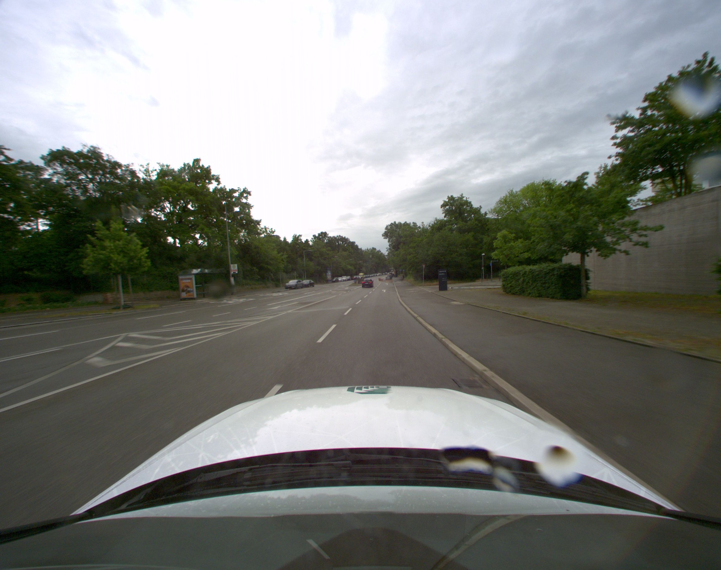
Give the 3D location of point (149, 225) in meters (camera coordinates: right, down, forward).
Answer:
(-20.45, -5.44, 25.57)

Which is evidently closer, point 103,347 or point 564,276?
point 103,347

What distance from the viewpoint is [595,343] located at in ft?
17.6

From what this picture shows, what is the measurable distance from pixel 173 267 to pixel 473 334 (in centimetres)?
3217

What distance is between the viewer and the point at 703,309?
7814mm

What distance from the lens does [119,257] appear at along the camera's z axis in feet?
52.1

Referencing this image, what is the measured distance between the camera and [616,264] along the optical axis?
16234 mm

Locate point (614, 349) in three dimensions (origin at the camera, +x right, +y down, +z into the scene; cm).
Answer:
(450, 117, 488)

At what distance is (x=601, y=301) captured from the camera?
11.3 meters

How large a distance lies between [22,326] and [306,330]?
12.0 metres

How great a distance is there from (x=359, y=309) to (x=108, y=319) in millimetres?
11942

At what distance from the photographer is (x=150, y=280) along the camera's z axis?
26116 mm

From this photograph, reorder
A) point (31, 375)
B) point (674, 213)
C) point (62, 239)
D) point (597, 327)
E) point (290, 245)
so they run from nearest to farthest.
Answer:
point (31, 375) → point (597, 327) → point (674, 213) → point (62, 239) → point (290, 245)

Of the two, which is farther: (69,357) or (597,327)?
(597,327)

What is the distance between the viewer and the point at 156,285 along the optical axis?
26.7m

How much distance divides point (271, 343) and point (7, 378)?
4340 millimetres

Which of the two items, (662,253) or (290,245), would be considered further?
(290,245)

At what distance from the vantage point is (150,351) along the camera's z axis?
6.29 meters

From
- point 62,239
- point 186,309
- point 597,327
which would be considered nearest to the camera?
point 597,327

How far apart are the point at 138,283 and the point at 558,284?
32784 mm

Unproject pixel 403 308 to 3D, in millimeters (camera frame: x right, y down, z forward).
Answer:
(2182, 1417, 15427)

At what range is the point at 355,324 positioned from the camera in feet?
32.9

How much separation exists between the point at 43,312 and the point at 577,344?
25.3m
